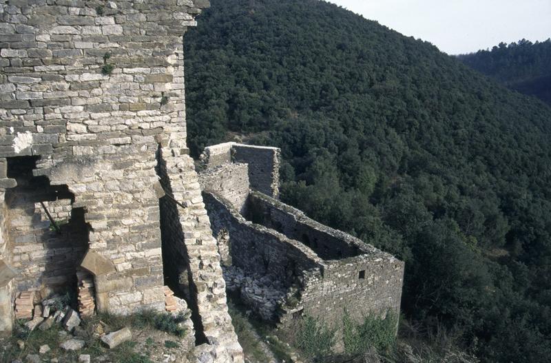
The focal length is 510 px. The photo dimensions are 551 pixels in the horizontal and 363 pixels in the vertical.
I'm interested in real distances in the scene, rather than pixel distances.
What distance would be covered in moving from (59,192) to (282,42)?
30.7 meters

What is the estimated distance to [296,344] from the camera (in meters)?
9.09

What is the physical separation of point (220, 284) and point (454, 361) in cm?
537

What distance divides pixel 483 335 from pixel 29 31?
1238 cm

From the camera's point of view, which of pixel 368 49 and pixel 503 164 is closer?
pixel 503 164

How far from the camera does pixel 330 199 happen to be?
1647cm

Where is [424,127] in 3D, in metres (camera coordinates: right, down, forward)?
(8.66, -3.16, 29.62)

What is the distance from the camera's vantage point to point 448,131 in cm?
3030

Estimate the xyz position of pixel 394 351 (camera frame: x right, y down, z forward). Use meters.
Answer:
(2.12, 3.02, 9.05)

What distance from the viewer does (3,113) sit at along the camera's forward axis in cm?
475

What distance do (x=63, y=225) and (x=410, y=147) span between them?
25200 millimetres

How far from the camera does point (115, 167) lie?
5.23m

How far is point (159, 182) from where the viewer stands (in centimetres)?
539

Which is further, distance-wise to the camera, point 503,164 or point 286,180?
point 503,164

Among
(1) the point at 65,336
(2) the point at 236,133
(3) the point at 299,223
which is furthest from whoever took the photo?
(2) the point at 236,133

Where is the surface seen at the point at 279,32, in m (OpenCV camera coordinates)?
(0.31, -10.41, 35.53)

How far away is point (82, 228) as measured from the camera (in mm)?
5719

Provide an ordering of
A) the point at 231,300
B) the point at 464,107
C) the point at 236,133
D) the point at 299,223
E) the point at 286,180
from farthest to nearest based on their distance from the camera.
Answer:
the point at 464,107 → the point at 236,133 → the point at 286,180 → the point at 299,223 → the point at 231,300

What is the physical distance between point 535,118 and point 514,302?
26.7 metres

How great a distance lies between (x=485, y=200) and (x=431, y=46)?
75.9 feet

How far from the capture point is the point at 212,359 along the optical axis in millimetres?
5172

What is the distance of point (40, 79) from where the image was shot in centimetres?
480

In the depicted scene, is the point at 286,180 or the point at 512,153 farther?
the point at 512,153
